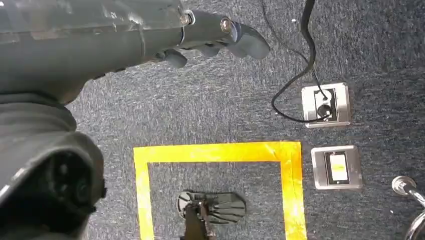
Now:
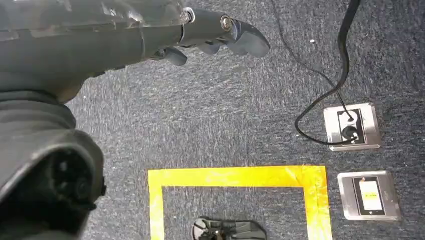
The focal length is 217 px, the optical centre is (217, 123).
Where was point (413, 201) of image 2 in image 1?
[374, 172]
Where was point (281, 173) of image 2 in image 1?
[261, 149]
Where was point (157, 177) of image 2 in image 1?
[142, 154]
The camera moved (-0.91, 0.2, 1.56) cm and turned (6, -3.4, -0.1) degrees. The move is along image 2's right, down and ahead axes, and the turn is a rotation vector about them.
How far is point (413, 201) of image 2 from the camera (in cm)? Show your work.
In image 1: (374, 172)
Lens distortion: small
With the camera's turn undone = (374, 172) rotated by (-6, 3.4, 0.1) degrees = (400, 200)
Shift in x = 400 - 413 = -13 px
Pixels from centre = 400 - 217 = 183 px
Depth = (focal length · move right - pixels from centre · move ahead) / shift = (217 · (-0.91) - 183 · 1.56) / (-13) = (-197.47 - 285.48) / (-13) = -482.95 / (-13) = 37.1 cm
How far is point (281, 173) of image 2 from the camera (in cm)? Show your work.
In image 1: (261, 149)
Lens distortion: small
With the camera's turn undone = (261, 149) rotated by (-6, 3.4, 0.1) degrees = (275, 173)
Shift in x = 275 - 281 = -6 px, too small to triangulate
Depth ≈ 44.6 cm
